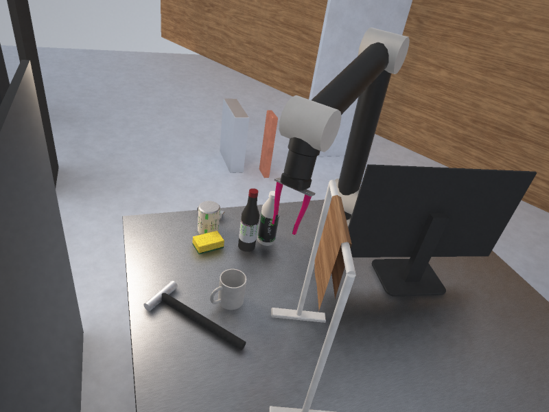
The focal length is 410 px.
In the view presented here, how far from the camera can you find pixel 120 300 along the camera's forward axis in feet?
6.305

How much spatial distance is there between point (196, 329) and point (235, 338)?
0.116 m

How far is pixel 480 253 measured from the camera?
139.4 cm

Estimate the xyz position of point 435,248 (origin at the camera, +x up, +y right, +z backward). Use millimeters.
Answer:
(-141, 529, -1345)

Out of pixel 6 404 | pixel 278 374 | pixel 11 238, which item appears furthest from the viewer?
pixel 278 374

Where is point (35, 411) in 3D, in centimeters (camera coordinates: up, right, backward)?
(-43.2, -50.2, -85.9)

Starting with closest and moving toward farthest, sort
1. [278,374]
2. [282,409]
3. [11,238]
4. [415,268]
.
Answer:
[11,238] < [282,409] < [278,374] < [415,268]

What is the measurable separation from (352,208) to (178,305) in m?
0.717

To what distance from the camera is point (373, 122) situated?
1.332m

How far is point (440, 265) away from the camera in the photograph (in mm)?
1492

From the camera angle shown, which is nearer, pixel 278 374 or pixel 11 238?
pixel 11 238

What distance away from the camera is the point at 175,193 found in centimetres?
269.2

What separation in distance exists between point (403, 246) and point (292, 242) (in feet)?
1.275

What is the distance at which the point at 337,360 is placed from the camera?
3.612ft

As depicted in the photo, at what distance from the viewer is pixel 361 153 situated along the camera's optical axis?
1401 millimetres

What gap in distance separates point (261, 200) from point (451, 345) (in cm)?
173.8

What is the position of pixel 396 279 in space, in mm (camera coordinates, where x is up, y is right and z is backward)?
(-249, 411, -1381)

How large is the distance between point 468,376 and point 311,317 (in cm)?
45.1

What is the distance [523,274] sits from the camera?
250.3cm

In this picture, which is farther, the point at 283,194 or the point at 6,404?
the point at 283,194

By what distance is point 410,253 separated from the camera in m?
1.337

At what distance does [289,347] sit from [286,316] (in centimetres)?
9.7

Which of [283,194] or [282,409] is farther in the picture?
[283,194]
